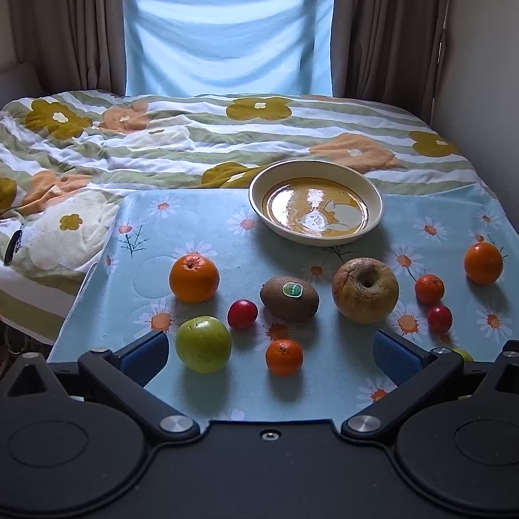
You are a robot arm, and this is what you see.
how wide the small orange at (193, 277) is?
0.055 m
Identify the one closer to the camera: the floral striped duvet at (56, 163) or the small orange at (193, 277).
the small orange
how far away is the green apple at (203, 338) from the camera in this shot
0.276 m
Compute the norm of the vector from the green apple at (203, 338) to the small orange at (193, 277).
0.082 m
